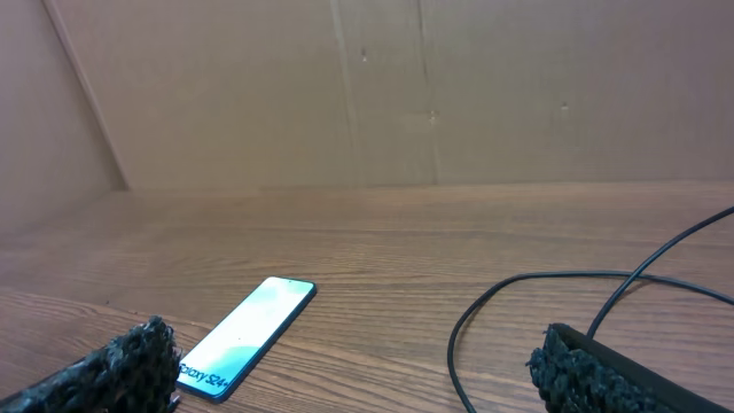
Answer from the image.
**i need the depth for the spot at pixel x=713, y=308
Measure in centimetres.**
about 30.7 cm

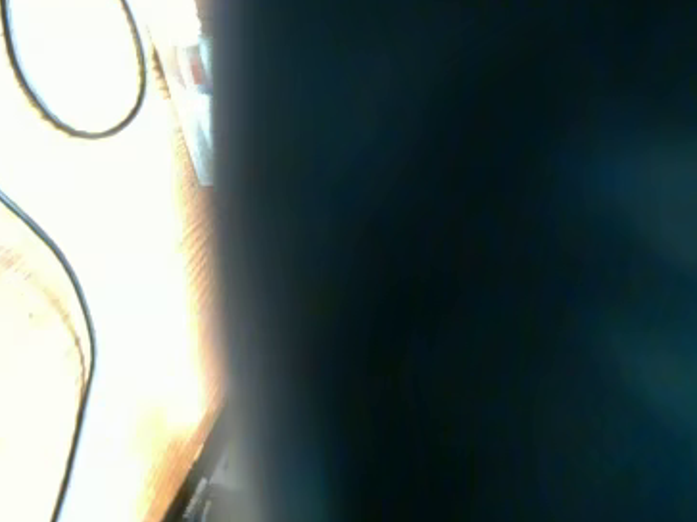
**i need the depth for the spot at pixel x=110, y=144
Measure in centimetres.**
about 52.6 cm

